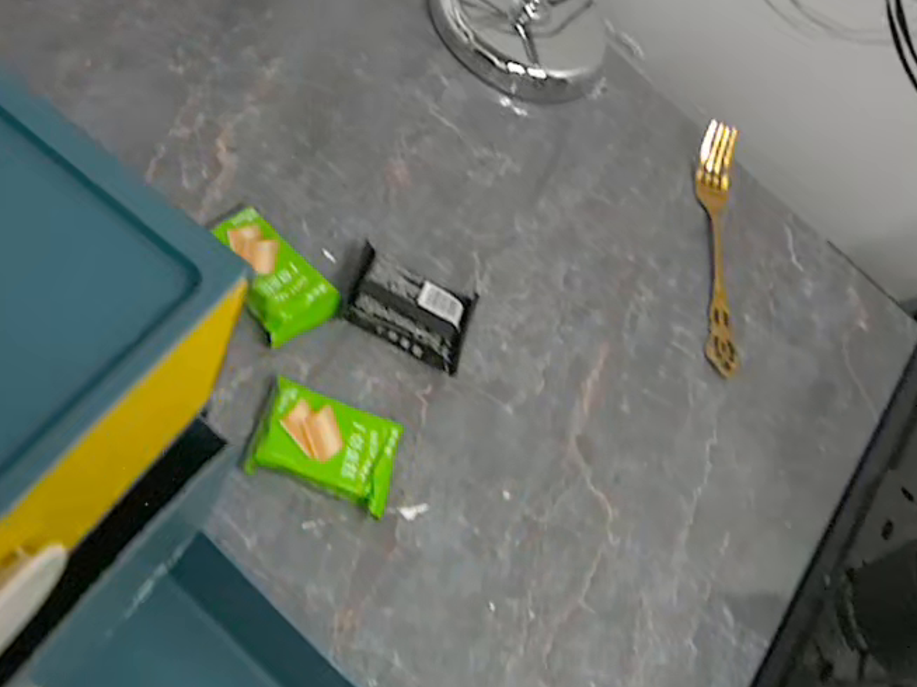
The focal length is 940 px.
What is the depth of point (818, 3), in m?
0.721
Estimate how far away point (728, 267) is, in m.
0.672
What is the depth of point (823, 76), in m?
0.744
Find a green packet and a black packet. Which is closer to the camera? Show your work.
Green packet: pixel (318, 438), depth ≈ 47.2 cm
Black packet: pixel (393, 303), depth ≈ 53.2 cm
Comparison: 47.2 < 53.2
Closer: green packet
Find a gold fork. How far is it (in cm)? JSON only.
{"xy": [721, 133], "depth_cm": 73.1}
